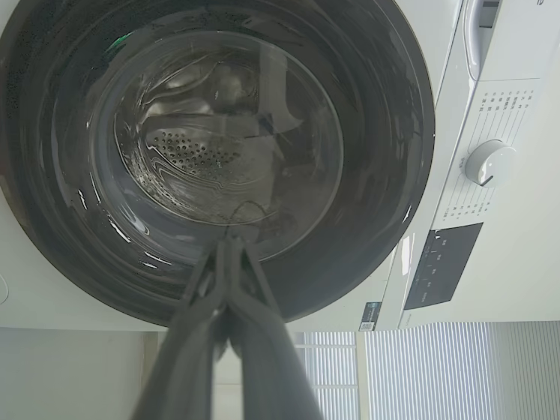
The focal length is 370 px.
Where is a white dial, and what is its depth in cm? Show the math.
Location: (489, 162)
Edges: (478, 183), (500, 140)
Span in pixels = sqrt((500 - 478)^2 + (183 - 140)^2) = 48 px
Actual span: about 5.7 cm
Distance from the camera = focal length * actual span / span in pixels = 370 * 5.7 / 48 = 43.9 cm
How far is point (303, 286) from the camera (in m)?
0.50
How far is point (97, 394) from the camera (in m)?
1.20
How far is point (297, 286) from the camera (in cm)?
49.9
